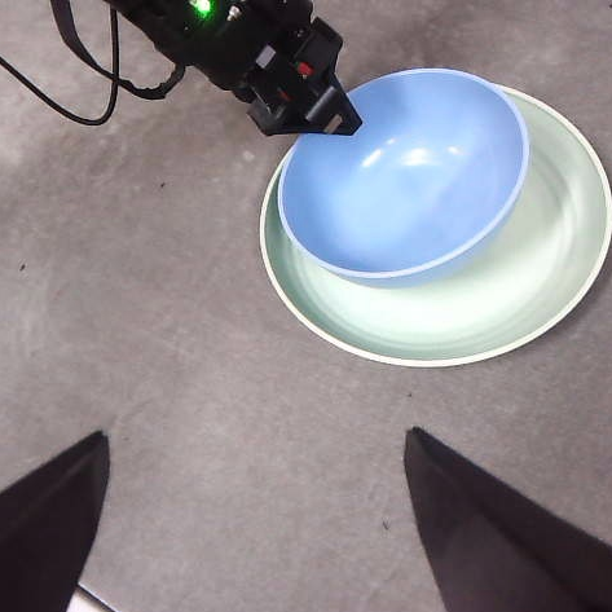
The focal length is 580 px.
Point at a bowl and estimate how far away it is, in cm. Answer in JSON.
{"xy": [401, 175], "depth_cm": 37.9}
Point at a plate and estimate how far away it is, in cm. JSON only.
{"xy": [531, 277], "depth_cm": 33.2}
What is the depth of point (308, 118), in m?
0.336
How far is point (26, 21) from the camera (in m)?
0.570
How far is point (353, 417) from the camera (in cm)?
33.1
